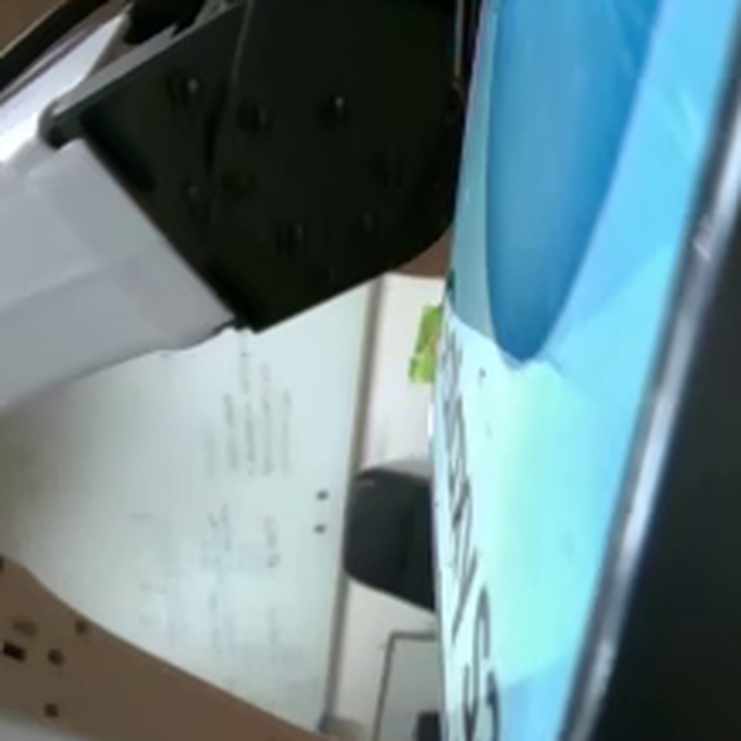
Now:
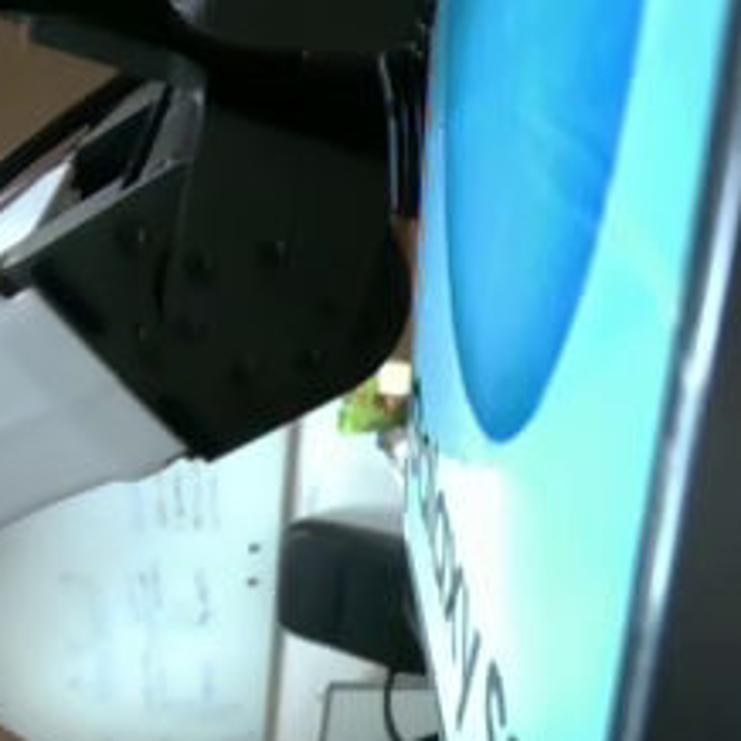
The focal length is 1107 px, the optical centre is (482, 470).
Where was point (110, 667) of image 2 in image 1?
[180, 608]
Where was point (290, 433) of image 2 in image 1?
[361, 372]
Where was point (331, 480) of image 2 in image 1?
[401, 431]
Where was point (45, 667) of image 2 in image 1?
[118, 604]
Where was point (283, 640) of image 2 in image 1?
[348, 588]
